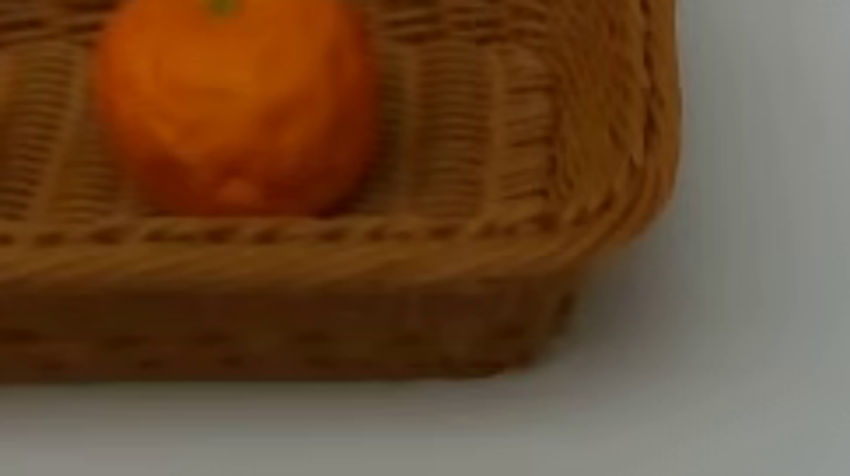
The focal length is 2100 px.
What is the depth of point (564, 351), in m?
0.563
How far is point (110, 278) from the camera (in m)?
0.490
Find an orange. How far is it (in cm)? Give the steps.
Location: (232, 71)
Edges: (96, 89), (376, 89)
Apparent span = 376 - 96 = 280 px
True span ~ 7.3 cm
Distance = focal length * true span / apparent span = 2100 * 7.3 / 280 = 54.8 cm
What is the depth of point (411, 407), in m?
0.549
